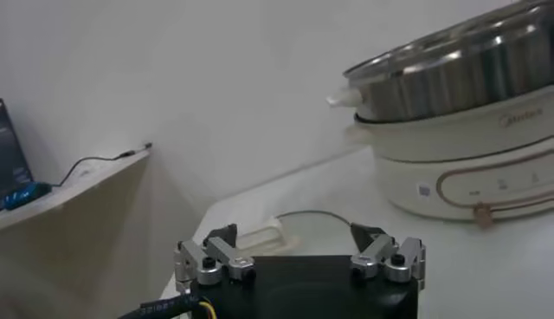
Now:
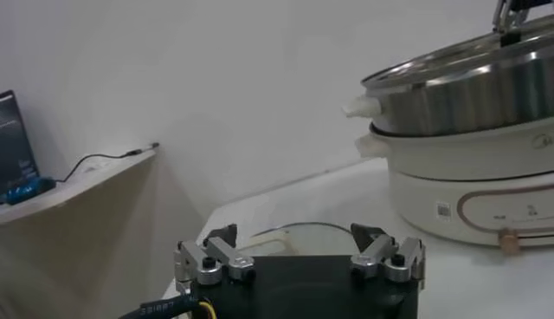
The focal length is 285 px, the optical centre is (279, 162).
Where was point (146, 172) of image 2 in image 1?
[141, 172]
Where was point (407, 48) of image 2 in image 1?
[389, 38]
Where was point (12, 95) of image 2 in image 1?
[2, 103]
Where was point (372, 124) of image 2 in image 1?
[356, 113]
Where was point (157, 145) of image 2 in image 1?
[150, 145]
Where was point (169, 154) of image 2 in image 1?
[162, 154]
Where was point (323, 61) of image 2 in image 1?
[308, 55]
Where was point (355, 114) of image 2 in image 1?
[338, 105]
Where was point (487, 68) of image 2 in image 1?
[458, 53]
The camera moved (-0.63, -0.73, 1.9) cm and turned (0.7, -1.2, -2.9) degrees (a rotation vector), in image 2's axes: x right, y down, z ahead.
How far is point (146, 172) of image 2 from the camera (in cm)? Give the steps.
In image 1: (141, 172)
Lens distortion: small
With the camera's turn undone = (141, 172) rotated by (-0.7, 1.2, 2.9) degrees = (148, 169)
Shift in y = 169 - 172 = -3 px, too small to triangulate
Estimated depth ~ 78.6 cm
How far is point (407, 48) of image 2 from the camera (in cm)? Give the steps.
In image 1: (389, 38)
Lens distortion: small
With the camera's turn undone = (389, 38) rotated by (-0.7, 1.2, 2.9) degrees = (401, 47)
Shift in x = 401 - 407 = -6 px, too small to triangulate
Estimated depth ~ 66.6 cm
